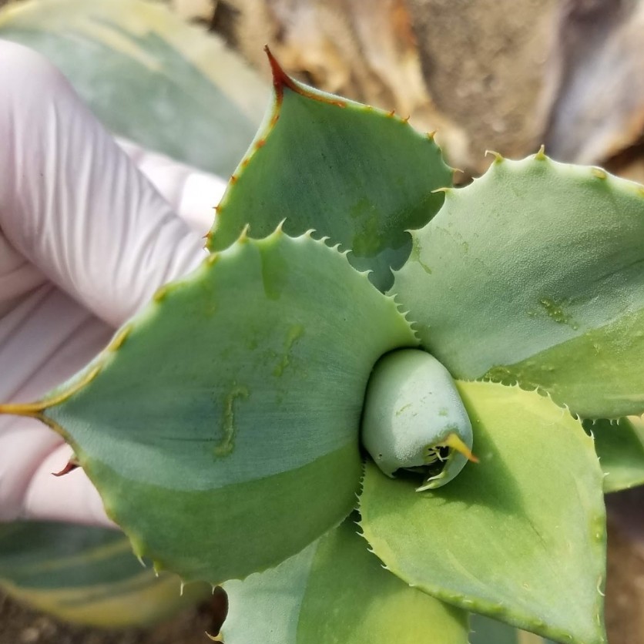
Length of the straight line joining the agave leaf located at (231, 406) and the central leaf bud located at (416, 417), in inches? 1.1 inches.
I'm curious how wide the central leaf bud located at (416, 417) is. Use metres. 0.016 metres.
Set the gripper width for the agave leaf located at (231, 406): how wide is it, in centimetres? 4.7 centimetres.
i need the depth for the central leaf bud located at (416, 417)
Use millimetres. 168 millimetres.
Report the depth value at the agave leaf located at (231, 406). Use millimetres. 156 millimetres.
